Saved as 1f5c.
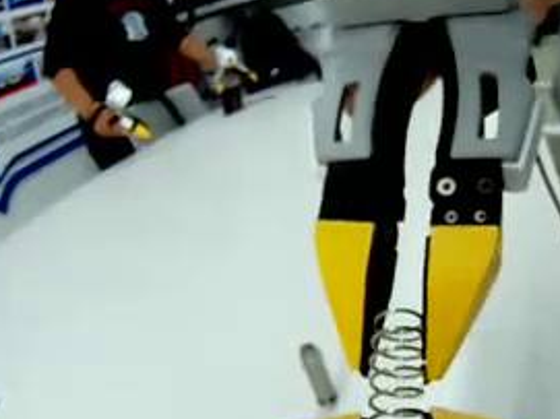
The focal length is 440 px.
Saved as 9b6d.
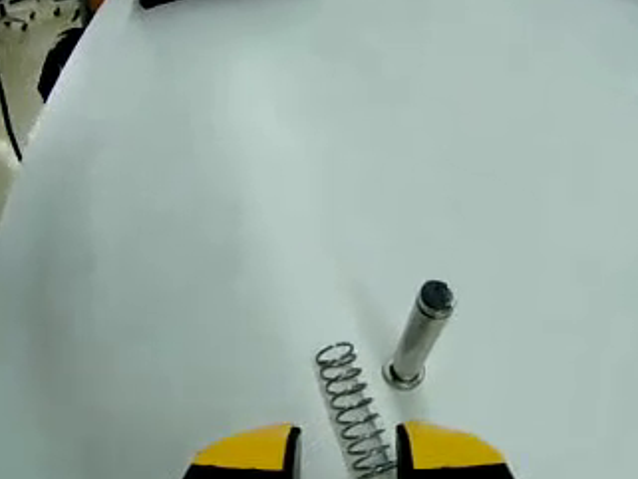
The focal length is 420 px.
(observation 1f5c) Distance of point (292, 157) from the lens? 89.4 cm
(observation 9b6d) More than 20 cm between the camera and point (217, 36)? yes
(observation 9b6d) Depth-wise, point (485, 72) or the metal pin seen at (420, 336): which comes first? the metal pin seen at (420, 336)
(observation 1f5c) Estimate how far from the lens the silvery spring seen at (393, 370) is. 12.5 cm
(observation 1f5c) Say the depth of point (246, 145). 107.9 cm
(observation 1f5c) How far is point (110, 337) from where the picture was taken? 47.2 cm
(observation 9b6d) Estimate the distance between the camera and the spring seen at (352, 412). 14.8 cm
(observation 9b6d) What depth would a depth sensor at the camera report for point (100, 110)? 28.1 cm
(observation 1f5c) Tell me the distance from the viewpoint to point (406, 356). 12.4 cm
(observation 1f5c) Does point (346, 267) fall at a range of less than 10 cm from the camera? no
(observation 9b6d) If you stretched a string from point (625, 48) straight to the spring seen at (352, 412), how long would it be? 59.9 cm
